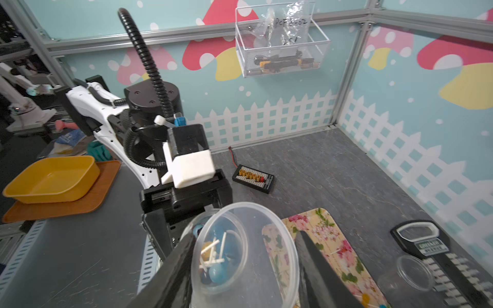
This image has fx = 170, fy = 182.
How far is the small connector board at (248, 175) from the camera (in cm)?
61.2
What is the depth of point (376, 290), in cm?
39.6
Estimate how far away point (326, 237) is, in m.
0.486
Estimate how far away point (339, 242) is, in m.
0.475
